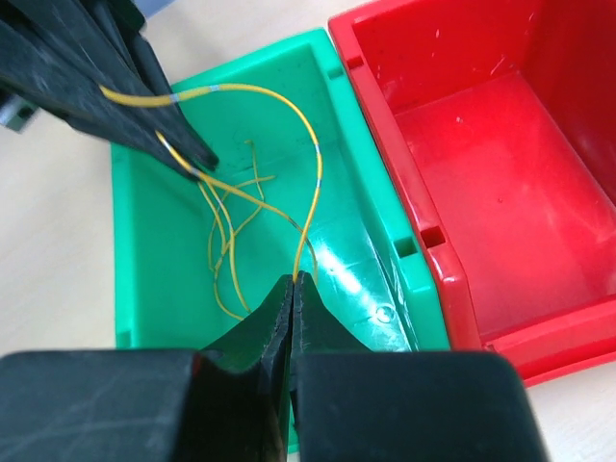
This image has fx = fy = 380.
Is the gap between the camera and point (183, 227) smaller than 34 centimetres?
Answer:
yes
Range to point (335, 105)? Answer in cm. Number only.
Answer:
17
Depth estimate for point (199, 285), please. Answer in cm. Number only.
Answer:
21
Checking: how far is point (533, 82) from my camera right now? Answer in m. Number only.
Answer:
0.22
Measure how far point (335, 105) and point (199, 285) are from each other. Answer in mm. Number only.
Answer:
118
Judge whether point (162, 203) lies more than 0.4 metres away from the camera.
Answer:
no
